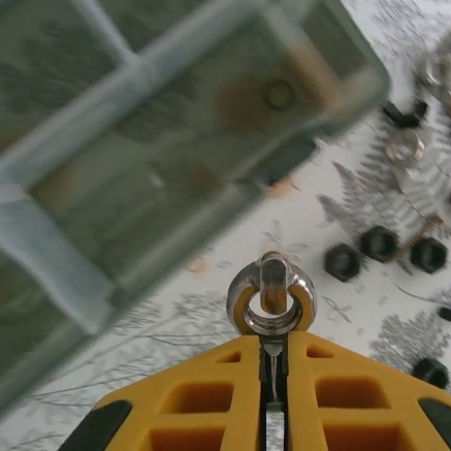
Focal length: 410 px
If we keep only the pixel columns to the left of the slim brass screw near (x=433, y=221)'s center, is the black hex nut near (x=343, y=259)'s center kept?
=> yes
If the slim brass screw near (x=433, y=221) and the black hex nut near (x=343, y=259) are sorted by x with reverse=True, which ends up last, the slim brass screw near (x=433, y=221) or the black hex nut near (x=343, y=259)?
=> the black hex nut
